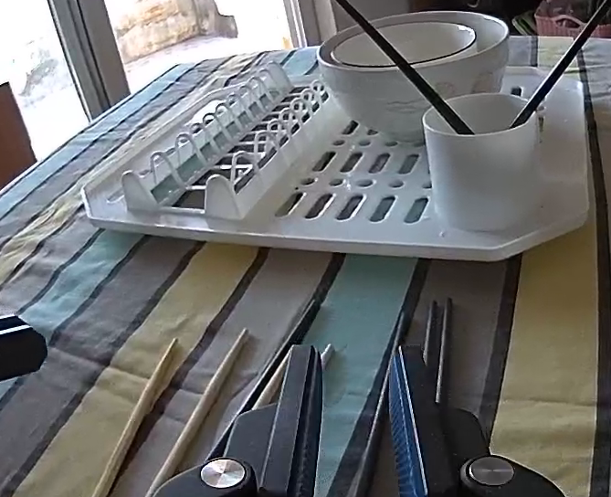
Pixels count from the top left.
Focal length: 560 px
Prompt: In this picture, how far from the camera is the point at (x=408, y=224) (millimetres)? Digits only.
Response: 340

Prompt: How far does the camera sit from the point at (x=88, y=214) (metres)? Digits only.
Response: 0.424

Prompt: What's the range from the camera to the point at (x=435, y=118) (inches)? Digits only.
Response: 12.9

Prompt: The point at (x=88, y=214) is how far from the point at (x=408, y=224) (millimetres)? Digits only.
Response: 251

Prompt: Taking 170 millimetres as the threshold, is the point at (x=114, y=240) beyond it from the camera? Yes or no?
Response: Yes

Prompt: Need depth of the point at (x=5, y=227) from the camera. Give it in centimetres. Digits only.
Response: 48.8

